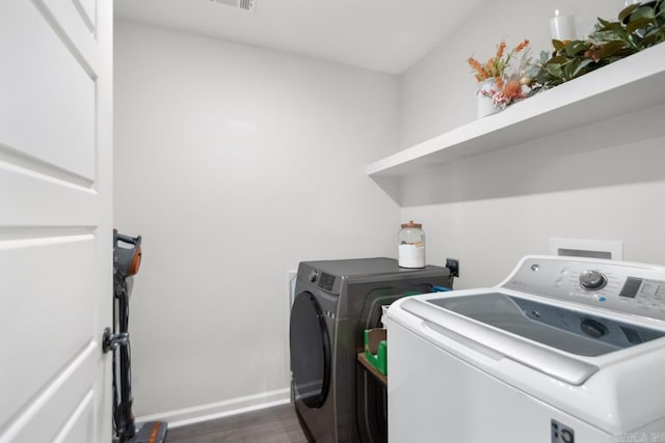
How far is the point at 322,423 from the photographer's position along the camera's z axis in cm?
153

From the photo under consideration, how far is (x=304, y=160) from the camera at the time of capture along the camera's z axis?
2207 mm

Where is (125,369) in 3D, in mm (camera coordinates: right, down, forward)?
(-1050, 753, 1486)

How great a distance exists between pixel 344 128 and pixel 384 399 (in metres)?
1.86

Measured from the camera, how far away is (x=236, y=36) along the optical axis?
1981 mm

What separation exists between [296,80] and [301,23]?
40cm

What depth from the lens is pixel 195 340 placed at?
1940 millimetres

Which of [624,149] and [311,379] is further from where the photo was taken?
[311,379]

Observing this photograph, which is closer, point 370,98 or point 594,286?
point 594,286

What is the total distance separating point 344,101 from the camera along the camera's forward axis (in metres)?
2.33

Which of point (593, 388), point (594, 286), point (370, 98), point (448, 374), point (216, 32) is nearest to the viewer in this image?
point (593, 388)

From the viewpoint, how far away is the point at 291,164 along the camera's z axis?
7.12ft

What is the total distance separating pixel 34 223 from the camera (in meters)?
0.61

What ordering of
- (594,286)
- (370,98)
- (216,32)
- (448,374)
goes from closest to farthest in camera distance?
(448,374) → (594,286) → (216,32) → (370,98)

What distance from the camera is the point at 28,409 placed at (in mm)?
573

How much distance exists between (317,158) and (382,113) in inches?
28.2

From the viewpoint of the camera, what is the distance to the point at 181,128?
1.92 metres

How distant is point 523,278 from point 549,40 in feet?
3.71

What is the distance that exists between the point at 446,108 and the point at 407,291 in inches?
50.3

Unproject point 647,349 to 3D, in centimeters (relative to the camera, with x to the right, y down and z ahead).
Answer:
(63, 25, 58)

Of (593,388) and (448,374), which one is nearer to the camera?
(593,388)

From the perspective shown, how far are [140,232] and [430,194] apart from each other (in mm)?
1963

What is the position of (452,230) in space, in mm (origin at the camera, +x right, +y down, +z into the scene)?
(796, 62, 1947)
